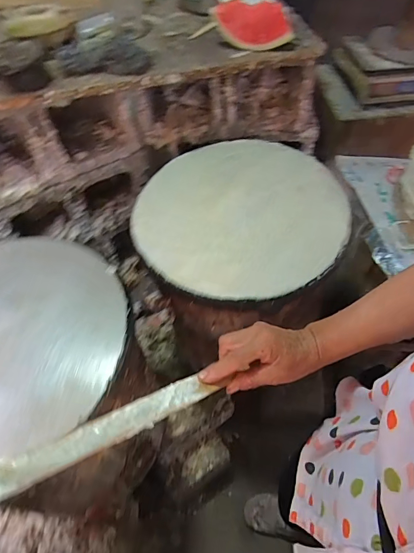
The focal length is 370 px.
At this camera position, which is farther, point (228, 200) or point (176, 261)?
point (228, 200)

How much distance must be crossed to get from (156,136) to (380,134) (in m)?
0.863

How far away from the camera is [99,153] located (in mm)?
817

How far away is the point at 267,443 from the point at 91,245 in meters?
0.798

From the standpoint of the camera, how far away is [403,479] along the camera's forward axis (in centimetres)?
27.2

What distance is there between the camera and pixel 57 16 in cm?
70.2

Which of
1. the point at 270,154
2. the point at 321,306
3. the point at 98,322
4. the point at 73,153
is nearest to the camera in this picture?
the point at 98,322

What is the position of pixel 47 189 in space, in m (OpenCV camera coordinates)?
(-0.346, -0.190, 0.810)

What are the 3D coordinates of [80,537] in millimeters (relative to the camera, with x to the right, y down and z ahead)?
(-255, 525, 793)

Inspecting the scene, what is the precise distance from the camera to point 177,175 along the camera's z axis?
2.253 ft

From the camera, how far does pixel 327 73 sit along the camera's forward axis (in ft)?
4.248

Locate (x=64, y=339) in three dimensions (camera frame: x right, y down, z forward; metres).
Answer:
(-0.200, 0.088, 0.536)

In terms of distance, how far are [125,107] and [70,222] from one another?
0.306 m

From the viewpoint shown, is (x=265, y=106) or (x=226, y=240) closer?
(x=226, y=240)

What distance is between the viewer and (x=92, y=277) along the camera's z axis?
0.584m

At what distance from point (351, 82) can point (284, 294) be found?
3.237 ft

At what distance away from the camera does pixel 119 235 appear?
40.50 inches

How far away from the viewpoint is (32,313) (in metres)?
0.552

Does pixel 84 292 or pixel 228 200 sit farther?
pixel 228 200

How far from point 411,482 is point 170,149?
2.652ft

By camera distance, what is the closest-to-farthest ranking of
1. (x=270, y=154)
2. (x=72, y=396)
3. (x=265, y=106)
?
(x=72, y=396)
(x=270, y=154)
(x=265, y=106)

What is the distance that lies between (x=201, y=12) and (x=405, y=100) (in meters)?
0.801

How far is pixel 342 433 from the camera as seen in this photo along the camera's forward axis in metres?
0.441
